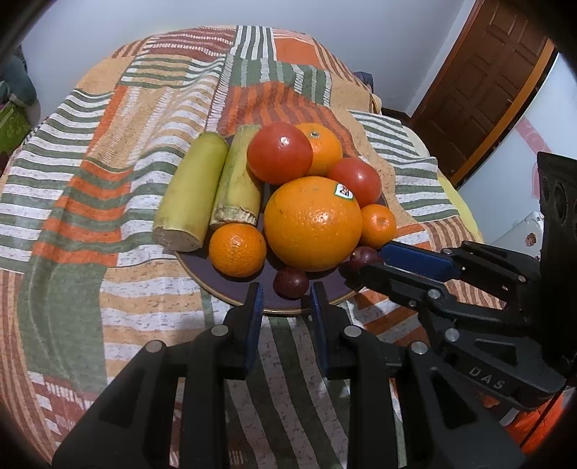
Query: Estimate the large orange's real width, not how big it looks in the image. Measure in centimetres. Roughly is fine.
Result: 6
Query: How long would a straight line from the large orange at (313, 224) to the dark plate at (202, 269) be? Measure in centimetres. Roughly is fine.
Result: 8
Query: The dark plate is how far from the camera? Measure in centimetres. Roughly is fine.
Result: 14
